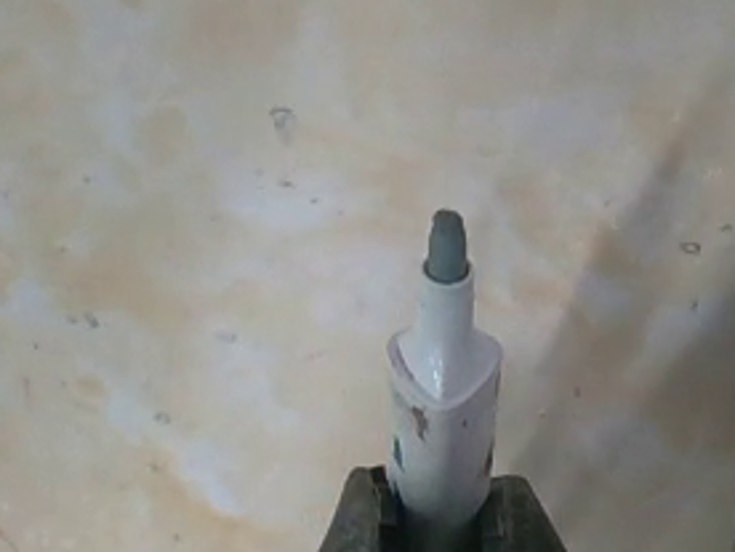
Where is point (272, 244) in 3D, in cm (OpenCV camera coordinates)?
(-1.5, -0.5, 17.8)

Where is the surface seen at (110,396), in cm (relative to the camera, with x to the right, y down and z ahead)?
(-4.7, 2.2, 19.8)

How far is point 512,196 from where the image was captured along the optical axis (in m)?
0.16

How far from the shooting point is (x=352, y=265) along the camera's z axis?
6.75 inches

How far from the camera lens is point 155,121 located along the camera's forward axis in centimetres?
18.4

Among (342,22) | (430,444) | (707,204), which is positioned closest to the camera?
(430,444)

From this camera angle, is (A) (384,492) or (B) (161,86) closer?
(A) (384,492)

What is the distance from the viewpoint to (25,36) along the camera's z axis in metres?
0.19

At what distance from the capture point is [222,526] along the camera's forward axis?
192 mm

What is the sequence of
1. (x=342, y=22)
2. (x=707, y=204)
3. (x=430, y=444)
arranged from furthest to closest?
(x=342, y=22) > (x=707, y=204) > (x=430, y=444)

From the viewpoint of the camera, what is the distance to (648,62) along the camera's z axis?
0.14m

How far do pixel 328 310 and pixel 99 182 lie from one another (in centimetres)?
4.9

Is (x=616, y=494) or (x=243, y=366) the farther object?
(x=243, y=366)

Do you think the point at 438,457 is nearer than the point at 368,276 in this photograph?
Yes

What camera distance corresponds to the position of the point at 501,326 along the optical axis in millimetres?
162

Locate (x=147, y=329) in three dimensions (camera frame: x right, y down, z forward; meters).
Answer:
(-0.039, 0.010, 0.192)

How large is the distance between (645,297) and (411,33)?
5.3 centimetres

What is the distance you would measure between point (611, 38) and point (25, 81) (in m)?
0.11

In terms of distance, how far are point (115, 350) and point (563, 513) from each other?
3.43 inches

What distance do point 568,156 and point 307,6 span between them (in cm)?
4.8

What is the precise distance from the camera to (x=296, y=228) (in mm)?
175

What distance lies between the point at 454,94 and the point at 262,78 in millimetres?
33

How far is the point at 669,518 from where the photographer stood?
0.505ft
